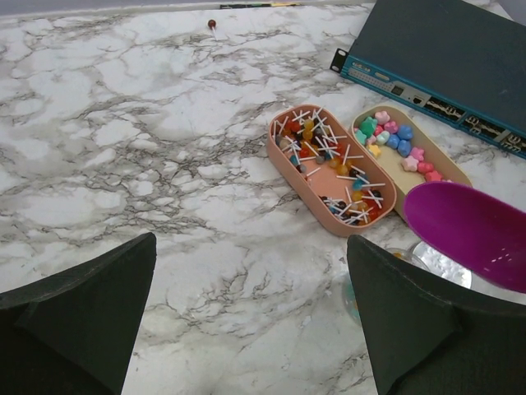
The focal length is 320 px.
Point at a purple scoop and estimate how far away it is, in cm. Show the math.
Position in the image: (466, 224)
Opposite edges: (457, 262), (489, 196)
Apparent size = √((489 − 457)² + (262 − 196)²) = 73 px
Real size ≈ 5.7 cm
Depth = focal length × real size ÷ apparent size = 320 × 5.7 ÷ 73 = 25.0 cm
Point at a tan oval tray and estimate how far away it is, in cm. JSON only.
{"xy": [325, 184], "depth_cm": 44.2}
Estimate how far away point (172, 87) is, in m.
0.490
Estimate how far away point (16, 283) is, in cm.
34.2
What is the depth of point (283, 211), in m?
0.423
